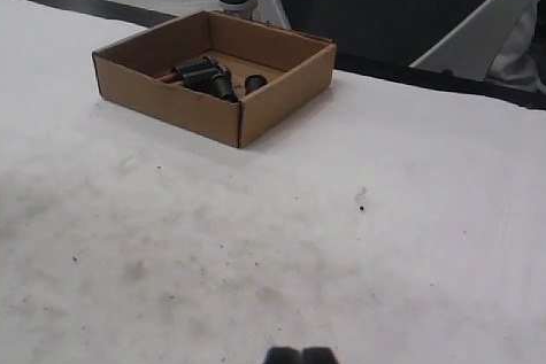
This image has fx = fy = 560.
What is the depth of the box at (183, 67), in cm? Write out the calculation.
Actual span ≈ 17.9 cm
Edge pixels: (104, 48), (308, 99)
Span in the image = sqrt((308 - 104)^2 + (99 - 48)^2) = 210 px
Distance = focal length * actual span / span in the image = 560 * 17.9 / 210 = 47.7 cm
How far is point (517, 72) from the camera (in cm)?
87.7
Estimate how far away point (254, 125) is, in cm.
44.7
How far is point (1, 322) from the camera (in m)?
0.29
